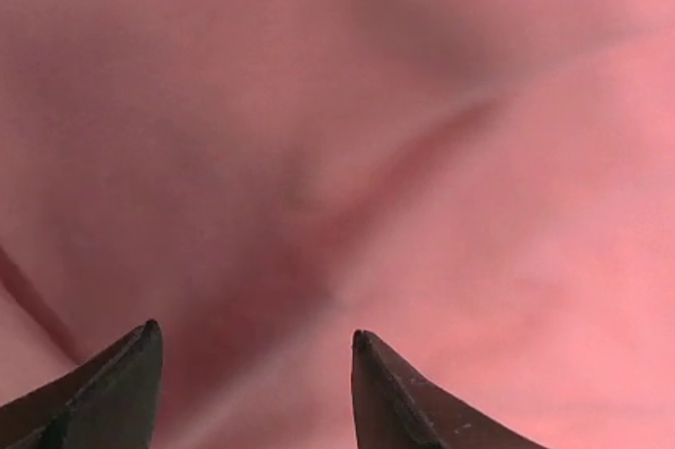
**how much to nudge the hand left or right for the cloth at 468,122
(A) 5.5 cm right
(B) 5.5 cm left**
A

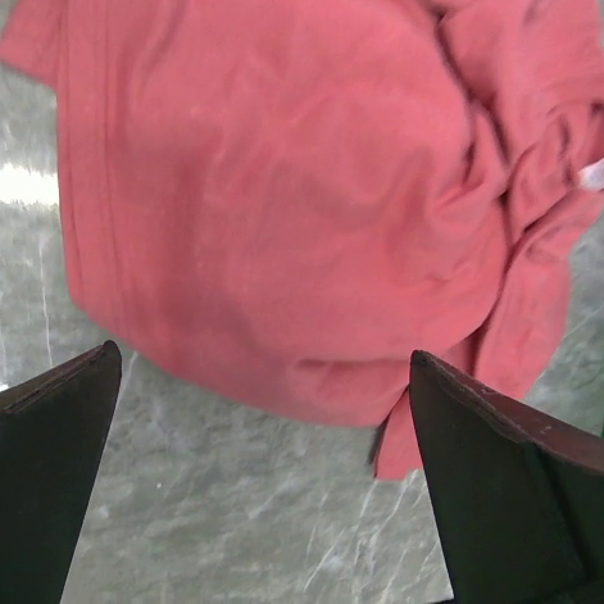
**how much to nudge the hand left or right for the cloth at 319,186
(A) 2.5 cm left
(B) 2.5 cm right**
B

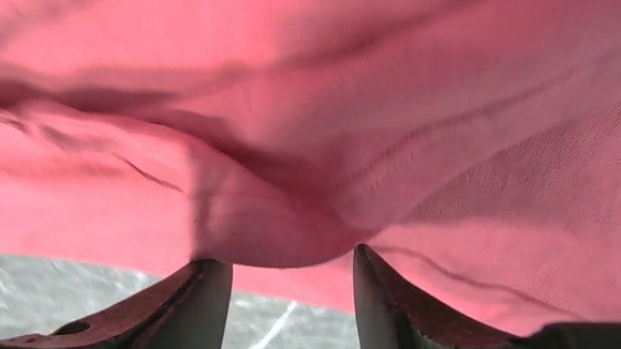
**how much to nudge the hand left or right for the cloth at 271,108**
0.5 cm left

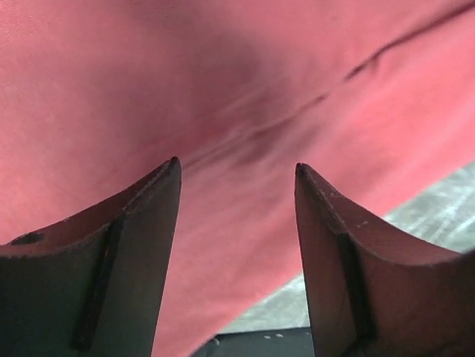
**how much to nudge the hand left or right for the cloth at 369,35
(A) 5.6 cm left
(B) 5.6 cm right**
B

